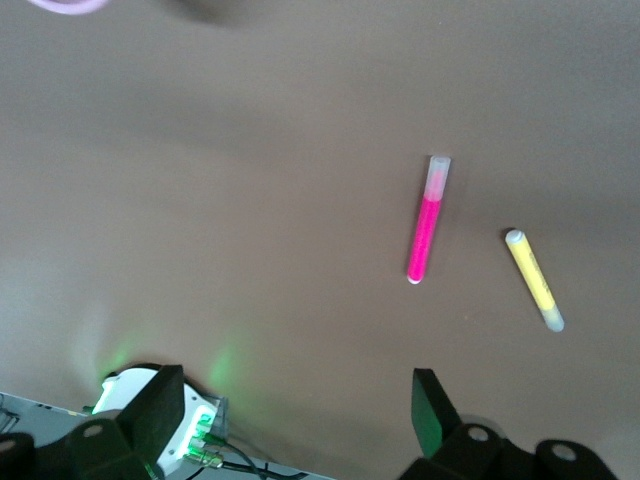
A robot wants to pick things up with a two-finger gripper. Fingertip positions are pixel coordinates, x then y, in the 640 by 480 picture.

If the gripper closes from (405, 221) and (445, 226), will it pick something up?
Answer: Yes

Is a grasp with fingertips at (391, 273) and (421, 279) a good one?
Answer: No

